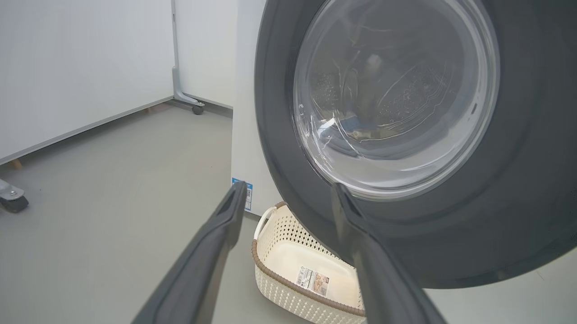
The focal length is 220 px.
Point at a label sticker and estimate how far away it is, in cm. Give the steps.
Position in the image: (311, 279)
Endpoints: (298, 274), (327, 287)
Apparent size = √((327 - 298)² + (287 - 274)²) = 32 px
True size ≈ 7.8 cm
Depth = focal length × true size / apparent size = 220 × 7.8 / 32 = 53.6 cm
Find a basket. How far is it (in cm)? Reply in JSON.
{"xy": [291, 257], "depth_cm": 60.3}
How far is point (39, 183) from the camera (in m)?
0.695
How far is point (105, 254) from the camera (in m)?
0.541
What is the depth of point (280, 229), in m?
0.610
